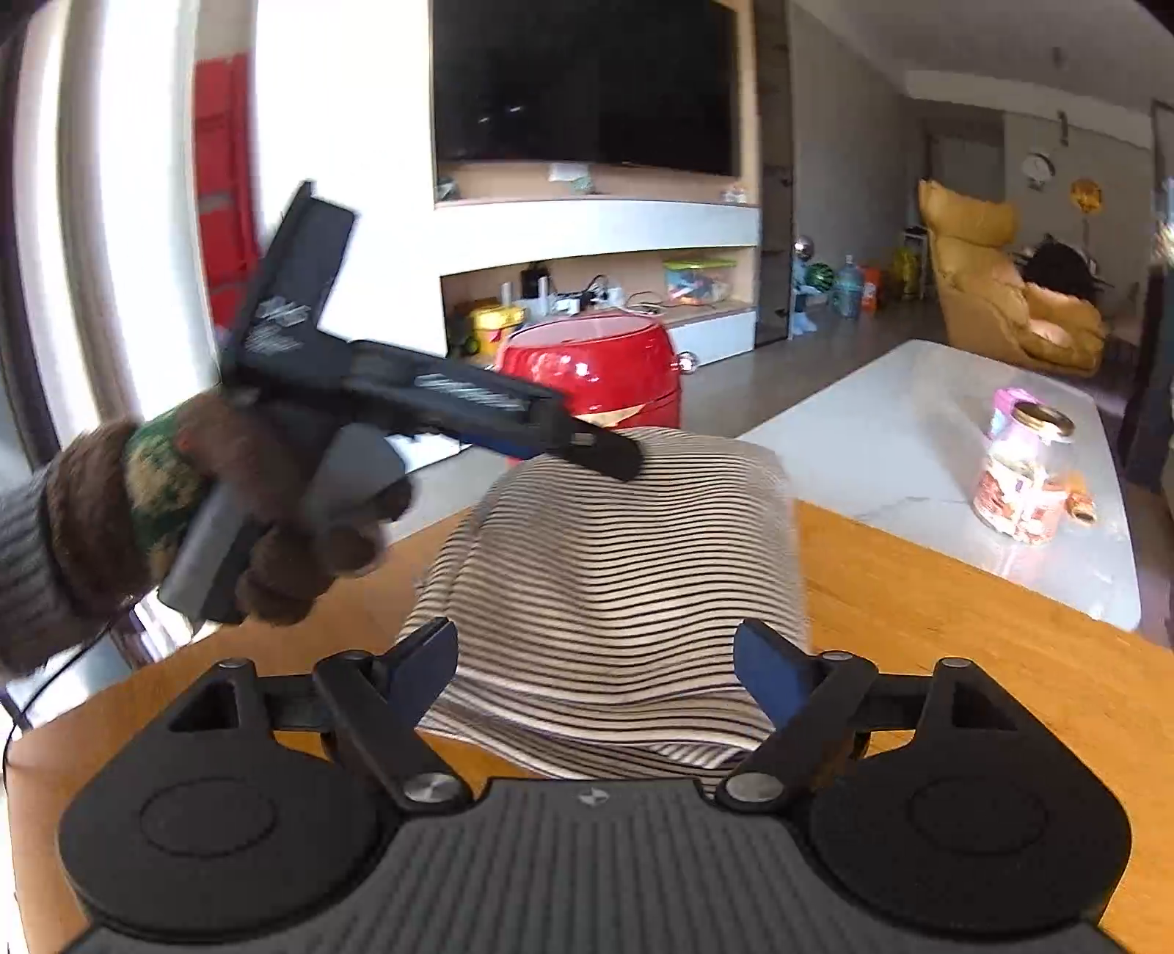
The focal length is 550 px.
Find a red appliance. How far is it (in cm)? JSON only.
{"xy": [617, 369], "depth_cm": 66.1}
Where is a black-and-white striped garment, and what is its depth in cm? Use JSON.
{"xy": [596, 601], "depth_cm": 19.3}
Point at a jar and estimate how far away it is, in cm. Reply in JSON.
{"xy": [1021, 494], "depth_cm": 46.6}
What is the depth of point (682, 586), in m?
0.192
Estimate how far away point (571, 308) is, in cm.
209.9
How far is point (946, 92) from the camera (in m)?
3.403
